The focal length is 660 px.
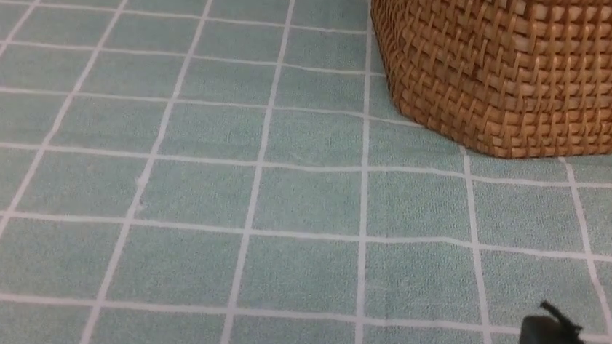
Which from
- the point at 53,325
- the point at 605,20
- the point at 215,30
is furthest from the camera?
the point at 215,30

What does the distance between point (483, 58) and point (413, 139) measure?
0.054 m

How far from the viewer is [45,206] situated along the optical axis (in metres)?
0.278

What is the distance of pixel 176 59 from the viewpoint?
357 millimetres

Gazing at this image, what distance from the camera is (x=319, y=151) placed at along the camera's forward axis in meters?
0.308

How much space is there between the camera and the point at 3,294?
0.806 feet

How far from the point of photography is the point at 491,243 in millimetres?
270

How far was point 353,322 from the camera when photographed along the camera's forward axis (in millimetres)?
240

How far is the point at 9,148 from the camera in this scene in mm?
302

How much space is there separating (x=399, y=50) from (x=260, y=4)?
119 mm

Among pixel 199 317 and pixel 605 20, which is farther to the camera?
pixel 605 20

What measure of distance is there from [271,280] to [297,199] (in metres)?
0.044

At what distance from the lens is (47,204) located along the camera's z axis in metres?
0.278

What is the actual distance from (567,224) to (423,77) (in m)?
0.093

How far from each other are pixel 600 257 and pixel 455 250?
61 mm

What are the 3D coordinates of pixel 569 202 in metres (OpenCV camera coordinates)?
(0.118, 0.014, 0.288)

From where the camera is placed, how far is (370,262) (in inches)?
10.24

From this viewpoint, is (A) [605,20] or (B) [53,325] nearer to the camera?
(B) [53,325]

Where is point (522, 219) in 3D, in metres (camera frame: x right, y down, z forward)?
(0.094, 0.020, 0.280)

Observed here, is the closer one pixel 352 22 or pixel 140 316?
pixel 140 316

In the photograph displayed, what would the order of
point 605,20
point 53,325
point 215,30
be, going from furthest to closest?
point 215,30 → point 605,20 → point 53,325

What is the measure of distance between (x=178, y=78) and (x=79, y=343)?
15.7cm

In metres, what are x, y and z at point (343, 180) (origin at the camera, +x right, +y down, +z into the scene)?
(0.017, 0.004, 0.294)
